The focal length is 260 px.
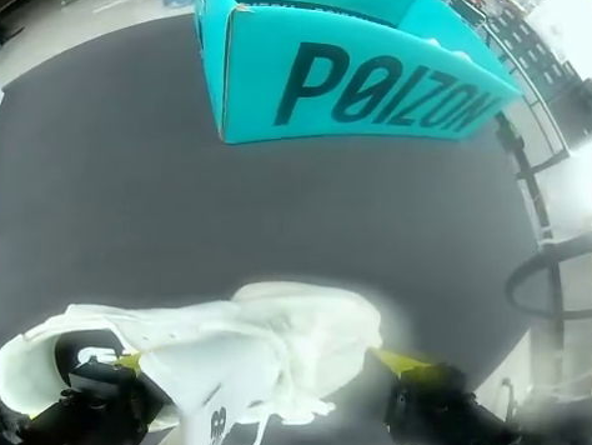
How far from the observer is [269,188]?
0.257 metres

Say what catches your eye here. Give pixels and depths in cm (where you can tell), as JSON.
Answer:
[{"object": "teal box", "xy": [344, 70], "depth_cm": 19.5}, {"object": "sneaker", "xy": [232, 353]}]

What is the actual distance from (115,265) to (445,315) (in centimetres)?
36.6

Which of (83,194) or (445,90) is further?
(445,90)

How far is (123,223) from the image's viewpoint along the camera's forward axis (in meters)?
0.209

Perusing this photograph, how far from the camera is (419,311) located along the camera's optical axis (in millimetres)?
264

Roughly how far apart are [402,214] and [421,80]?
154 millimetres

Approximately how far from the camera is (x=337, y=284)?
0.811ft

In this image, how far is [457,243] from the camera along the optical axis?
31.0cm

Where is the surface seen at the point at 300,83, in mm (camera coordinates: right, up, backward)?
(6, 118, -201)

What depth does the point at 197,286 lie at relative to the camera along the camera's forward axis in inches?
8.37

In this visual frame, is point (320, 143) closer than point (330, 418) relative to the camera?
No

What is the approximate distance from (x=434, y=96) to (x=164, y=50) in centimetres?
35.2

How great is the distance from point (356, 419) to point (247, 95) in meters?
0.323

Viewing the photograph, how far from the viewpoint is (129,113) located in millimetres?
242

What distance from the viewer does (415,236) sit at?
0.290 metres

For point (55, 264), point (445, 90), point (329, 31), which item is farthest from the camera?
point (445, 90)

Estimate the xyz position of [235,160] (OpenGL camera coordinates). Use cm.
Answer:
(-6.0, 6.3, -25.6)
